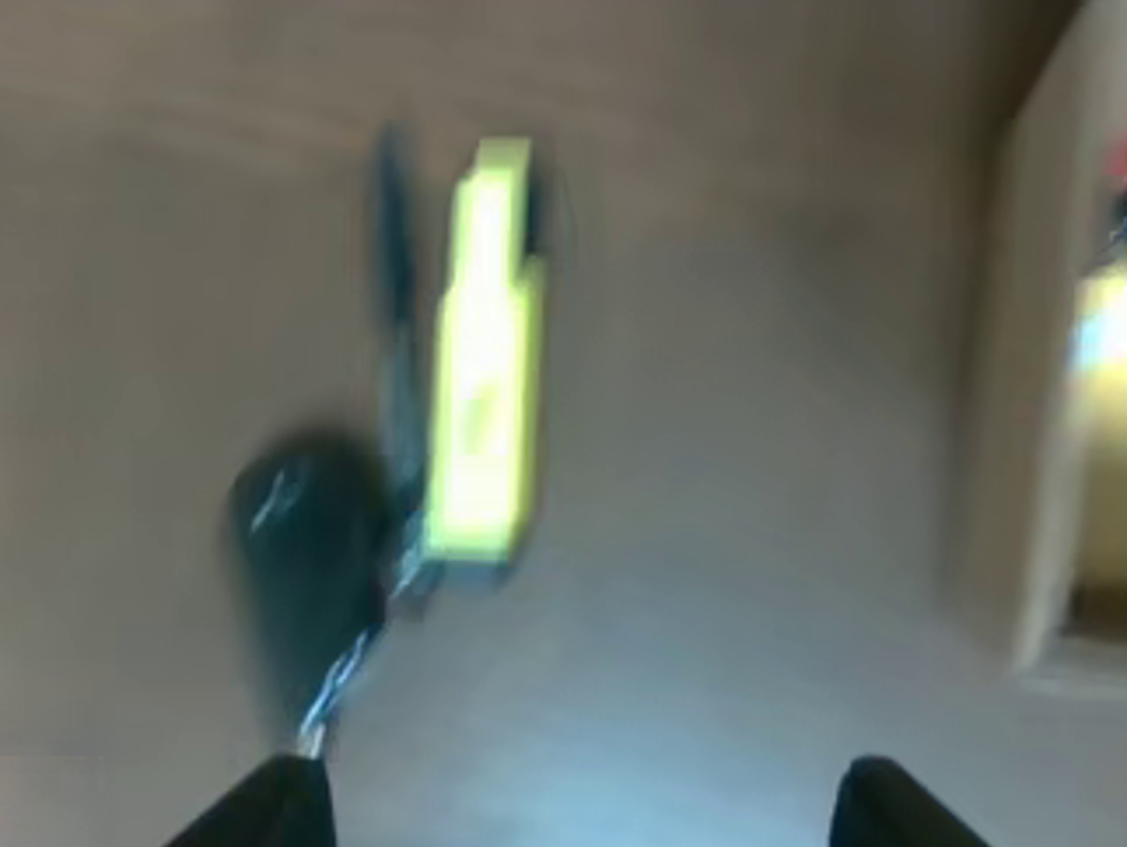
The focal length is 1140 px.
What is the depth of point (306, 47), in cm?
35.3
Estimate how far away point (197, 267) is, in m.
0.352
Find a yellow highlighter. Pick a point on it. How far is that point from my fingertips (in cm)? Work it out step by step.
Where the fingertips would meet: pixel (562, 817), depth ≈ 9.5 cm
Yellow highlighter: pixel (488, 306), depth ≈ 31.9 cm
Forward = object depth - fingertip depth = 31.9 - 9.5 = 22.4 cm
Right of the fingertips ≈ -2.3 cm
Down from the fingertips ≈ -6.4 cm
Straight-line distance = √(forward² + right² + down²) = √(22.4² + (-2.3)² + (-6.4)²) = 23.4 cm
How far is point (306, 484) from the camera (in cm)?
33.3
